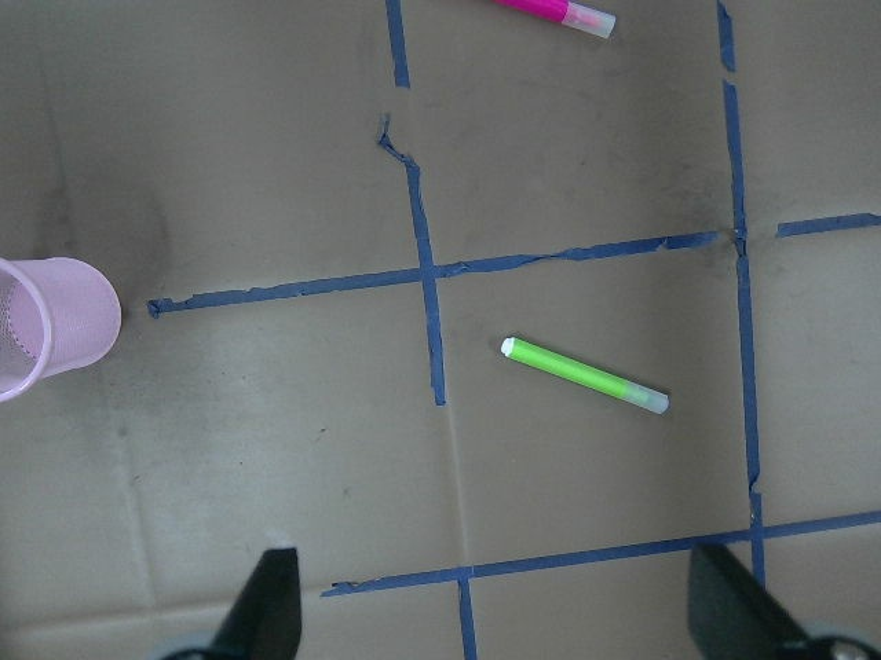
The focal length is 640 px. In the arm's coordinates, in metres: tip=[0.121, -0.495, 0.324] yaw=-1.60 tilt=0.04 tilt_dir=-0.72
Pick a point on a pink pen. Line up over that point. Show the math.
Pink pen: pixel (580, 21)
Going straight down, the gripper lands at: (450, 379)
Error right in the image ≈ 0.096 m
Error up in the image ≈ 0.257 m
Image right, in the arm's axes = (cos(yaw), sin(yaw)) = (cos(-1.60), sin(-1.60)) = (-0.029, -1.000)
Image up, in the arm's axes = (-sin(yaw), cos(yaw)) = (1.000, -0.029)
Move = error right × image right + error up × image up = 0.096 × (-0.029, -1.000) + 0.257 × (1.000, -0.029) = (0.254, -0.103) m
Target = tip + move = (0.121, -0.495) + (0.254, -0.103) = (0.375, -0.598) m
Distance to move = √(0.254² + (-0.103)²) = 0.274 m
Lined up before moving (within 0.02 m)? 0.274 ≥ 0.02, so no
